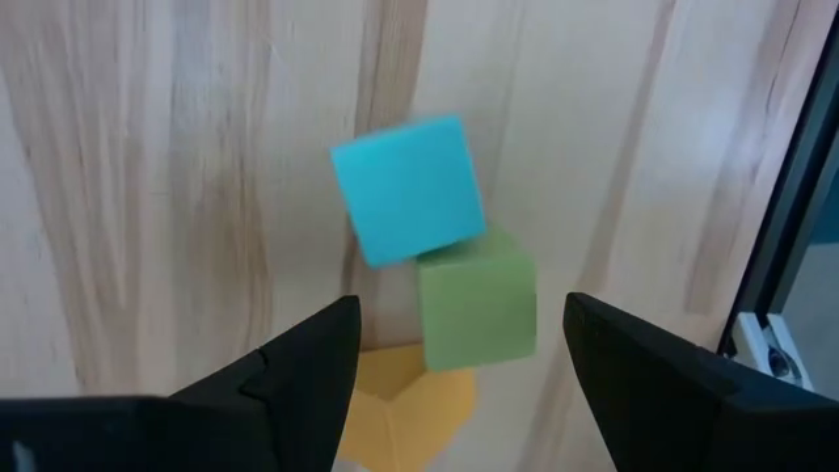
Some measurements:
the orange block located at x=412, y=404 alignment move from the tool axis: left by 13mm, down by 28mm
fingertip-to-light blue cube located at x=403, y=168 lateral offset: left by 15mm
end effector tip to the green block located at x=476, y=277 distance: 14mm
